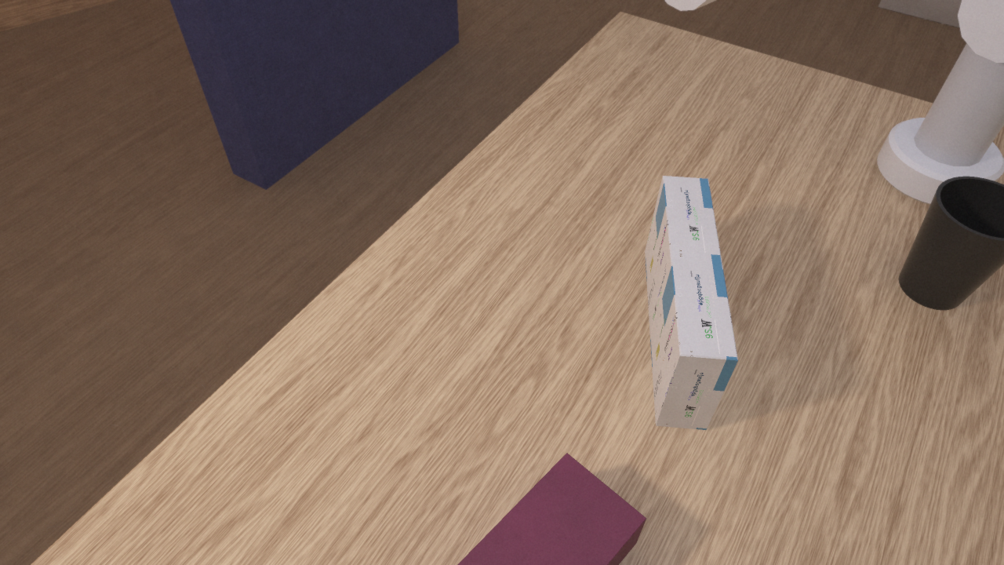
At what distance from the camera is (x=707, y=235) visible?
1.642 ft

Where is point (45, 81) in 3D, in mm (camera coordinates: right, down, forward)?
(-1385, -611, 2082)

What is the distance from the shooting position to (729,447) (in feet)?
1.589

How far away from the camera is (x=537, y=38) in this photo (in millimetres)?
2274

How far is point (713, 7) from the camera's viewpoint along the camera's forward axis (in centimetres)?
242.3

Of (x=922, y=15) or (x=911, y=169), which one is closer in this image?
(x=911, y=169)

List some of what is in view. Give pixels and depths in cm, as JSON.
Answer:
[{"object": "box", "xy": [687, 306], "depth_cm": 45.5}]

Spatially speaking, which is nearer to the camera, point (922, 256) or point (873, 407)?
point (873, 407)

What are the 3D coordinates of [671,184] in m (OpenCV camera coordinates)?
(0.132, -0.076, 0.537)

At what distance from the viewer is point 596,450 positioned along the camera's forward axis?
0.482 metres

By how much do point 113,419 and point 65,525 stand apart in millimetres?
207

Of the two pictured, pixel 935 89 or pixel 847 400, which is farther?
pixel 935 89

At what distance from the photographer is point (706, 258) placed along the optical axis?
48.5cm

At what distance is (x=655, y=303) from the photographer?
535mm

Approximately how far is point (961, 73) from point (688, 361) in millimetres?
399

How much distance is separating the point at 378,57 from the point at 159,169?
659mm

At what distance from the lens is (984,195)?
0.544m

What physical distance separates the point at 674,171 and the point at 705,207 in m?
0.175
